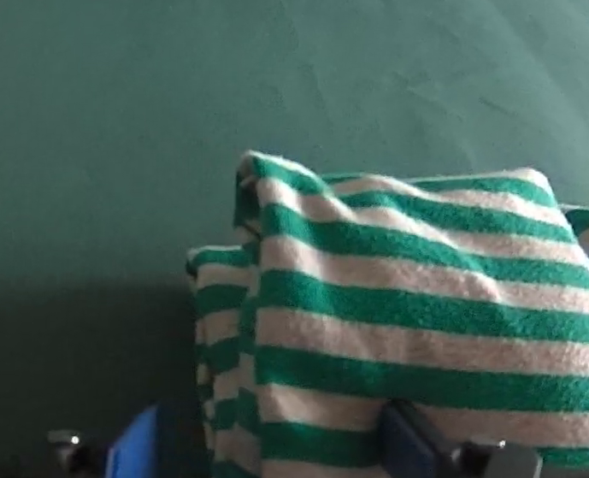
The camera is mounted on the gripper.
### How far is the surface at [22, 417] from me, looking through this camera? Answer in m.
0.18

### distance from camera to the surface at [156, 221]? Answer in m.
0.25

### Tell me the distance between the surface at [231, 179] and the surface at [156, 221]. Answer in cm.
4

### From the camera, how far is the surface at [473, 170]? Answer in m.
0.34

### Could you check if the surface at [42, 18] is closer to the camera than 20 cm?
no

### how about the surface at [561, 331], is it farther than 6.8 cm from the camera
yes

